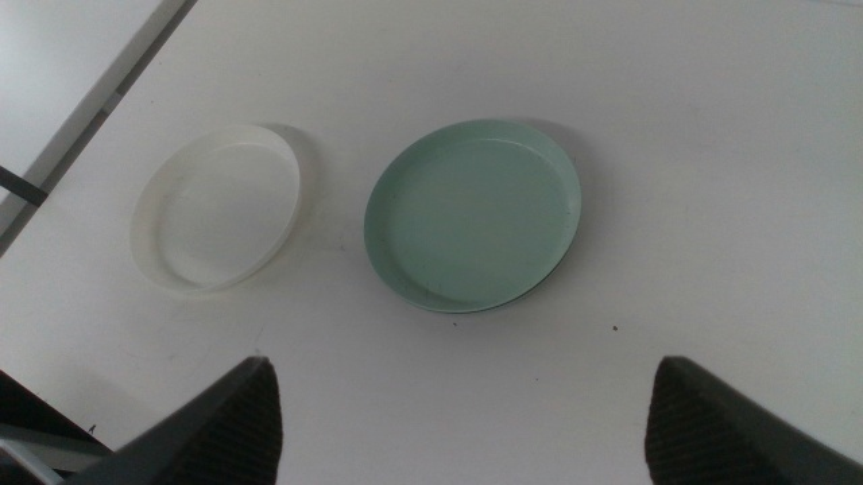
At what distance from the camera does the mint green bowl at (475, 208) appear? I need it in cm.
52.8 centimetres
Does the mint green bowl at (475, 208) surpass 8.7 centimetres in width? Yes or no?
Yes
